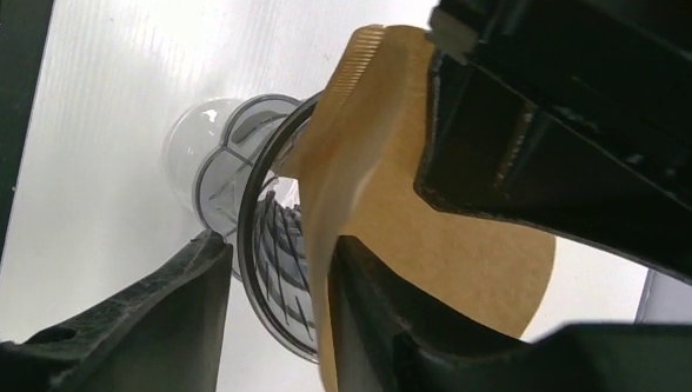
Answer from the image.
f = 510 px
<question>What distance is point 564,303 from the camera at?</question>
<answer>23.6 in</answer>
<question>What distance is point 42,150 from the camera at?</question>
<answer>11.8 in</answer>
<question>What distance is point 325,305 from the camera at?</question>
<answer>5.2 in</answer>
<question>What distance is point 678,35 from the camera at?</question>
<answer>2.8 in</answer>
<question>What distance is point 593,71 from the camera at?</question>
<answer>3.2 in</answer>
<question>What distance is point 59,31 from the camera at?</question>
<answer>11.5 in</answer>
